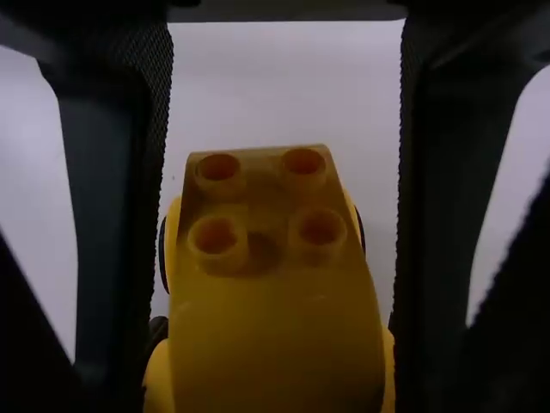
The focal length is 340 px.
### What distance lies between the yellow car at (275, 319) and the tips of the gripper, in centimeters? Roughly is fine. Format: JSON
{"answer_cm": 4}

